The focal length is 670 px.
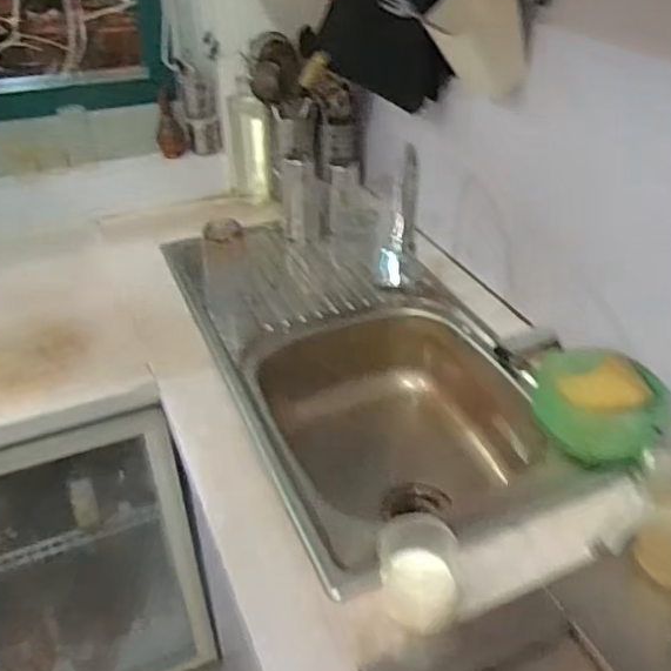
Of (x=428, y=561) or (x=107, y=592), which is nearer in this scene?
(x=428, y=561)

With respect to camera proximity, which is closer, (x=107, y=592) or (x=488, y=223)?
(x=488, y=223)

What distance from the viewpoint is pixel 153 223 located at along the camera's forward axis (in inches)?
59.01

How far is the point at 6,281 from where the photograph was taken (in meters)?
1.396

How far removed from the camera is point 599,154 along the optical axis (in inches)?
34.96

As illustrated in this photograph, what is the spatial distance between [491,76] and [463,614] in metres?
0.731

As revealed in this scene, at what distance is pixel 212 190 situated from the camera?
1528 mm

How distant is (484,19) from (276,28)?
1.882 ft

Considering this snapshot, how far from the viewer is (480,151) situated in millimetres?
1093

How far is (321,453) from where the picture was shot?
1.152 meters

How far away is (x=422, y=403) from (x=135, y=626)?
866 mm

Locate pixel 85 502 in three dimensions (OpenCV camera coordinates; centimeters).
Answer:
(-45.8, 30.6, 126.1)

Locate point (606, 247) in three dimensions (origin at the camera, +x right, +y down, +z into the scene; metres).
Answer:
(0.381, -0.124, 0.919)

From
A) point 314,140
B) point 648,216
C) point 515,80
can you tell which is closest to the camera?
point 648,216

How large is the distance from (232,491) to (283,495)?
2.53 inches

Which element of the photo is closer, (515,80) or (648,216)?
(648,216)

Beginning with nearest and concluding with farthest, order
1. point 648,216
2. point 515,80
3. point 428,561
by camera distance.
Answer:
point 428,561, point 648,216, point 515,80

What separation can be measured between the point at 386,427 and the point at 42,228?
0.848m

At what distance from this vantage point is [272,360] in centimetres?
110.3

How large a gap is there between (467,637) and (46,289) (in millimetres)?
1104

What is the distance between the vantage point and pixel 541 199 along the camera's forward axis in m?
1.006

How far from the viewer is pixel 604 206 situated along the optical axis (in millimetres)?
905

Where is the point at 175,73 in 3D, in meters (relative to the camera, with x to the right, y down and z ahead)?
(-0.321, -0.532, 1.361)
